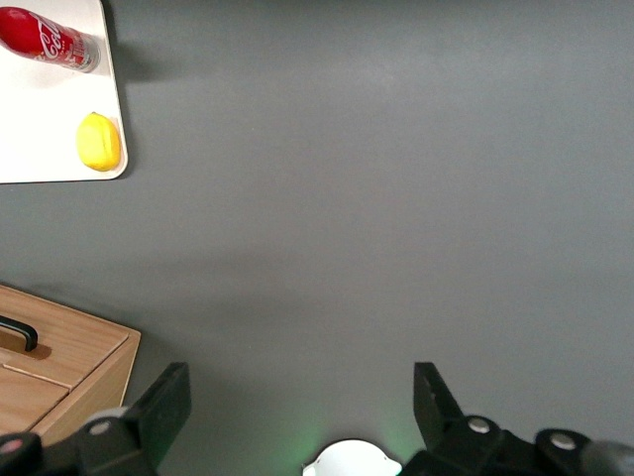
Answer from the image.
The point at 514,183 has a depth from the camera of sixty centimetres.
The image puts the point at 422,81 at a depth of fifty-six centimetres.
The distance from the camera to the point at 556,111 is fifty-seven centimetres.
The point at 227,122 has a depth from the camera of fifty-eight centimetres.
In this image, the depth of the point at 137,168 is roughly fifty-nine centimetres.
In this image, the depth of the point at 360,119 is roughly fifty-eight centimetres.
The distance between the lens and the point at 331,192 is sixty centimetres.
